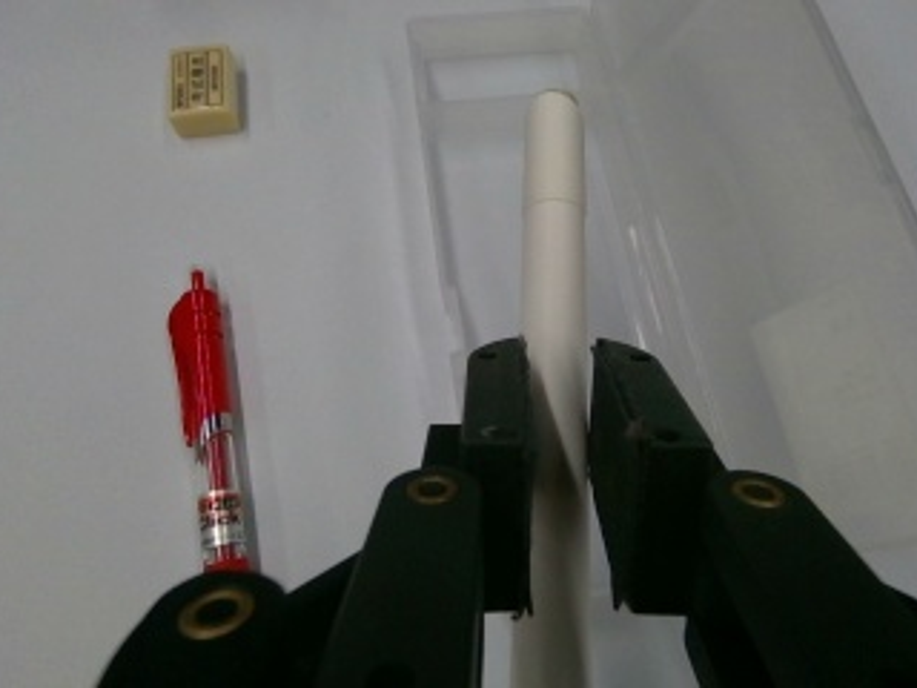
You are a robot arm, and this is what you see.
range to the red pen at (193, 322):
19.7 centimetres
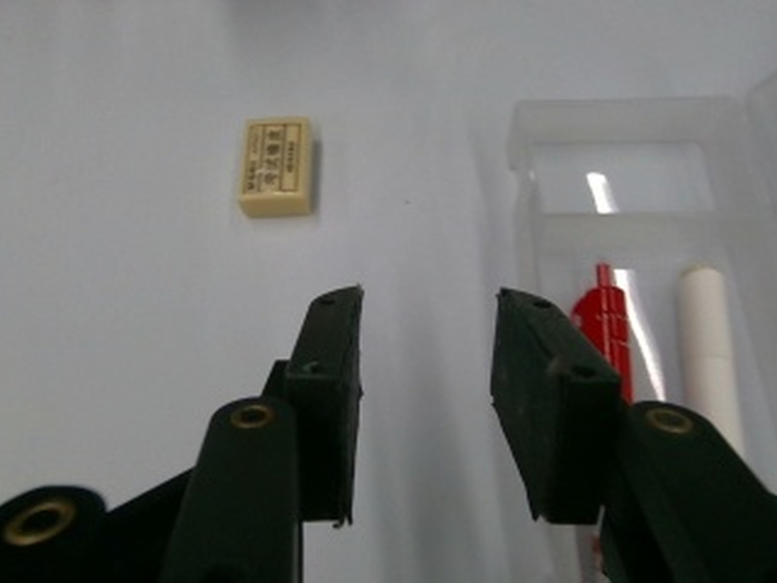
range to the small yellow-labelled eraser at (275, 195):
17.1 centimetres
